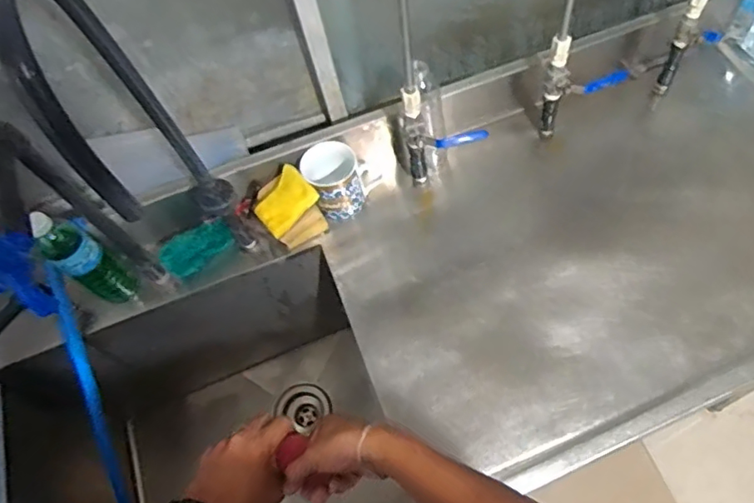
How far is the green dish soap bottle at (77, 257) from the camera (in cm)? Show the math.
Edges: (31, 211), (125, 302)
Real size: about 18.6 cm
Size in the image = sqrt((125 - 31)^2 + (302 - 211)^2) = 131 px
Focal length: about 550 px
Distance = focal length * real size / size in the image = 550 * 18.6 / 131 = 78.1 cm
